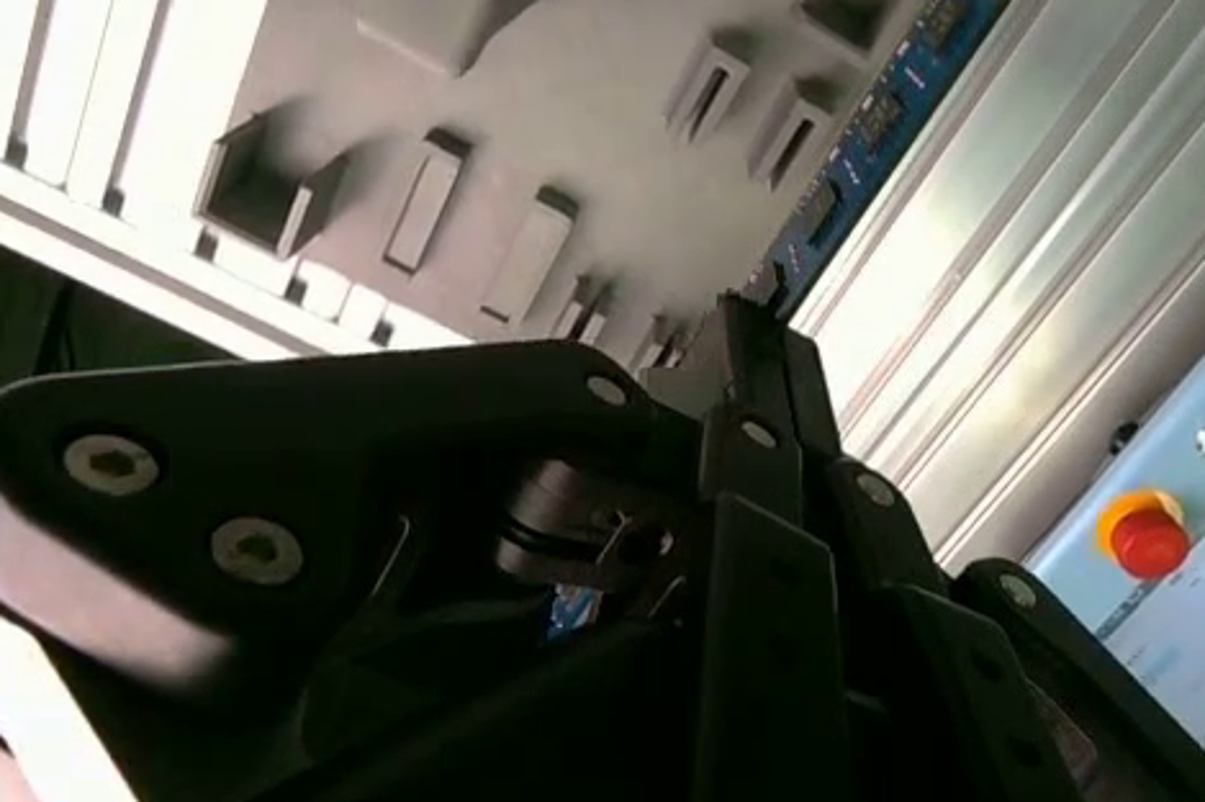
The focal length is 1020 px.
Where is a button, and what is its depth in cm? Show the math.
Position in the image: (1152, 541)
Edge pixels: (1123, 519), (1174, 570)
Span in pixels = √((1174 - 1123)² + (570 - 519)²) = 72 px
Actual span ≈ 2.9 cm
Distance from the camera = focal length × actual span / span in pixels = 1020 × 2.9 / 72 = 41.1 cm
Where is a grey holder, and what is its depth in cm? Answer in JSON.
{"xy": [278, 212], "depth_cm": 39.7}
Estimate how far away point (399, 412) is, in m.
0.10
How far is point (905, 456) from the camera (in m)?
0.47
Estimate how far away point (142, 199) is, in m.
0.42
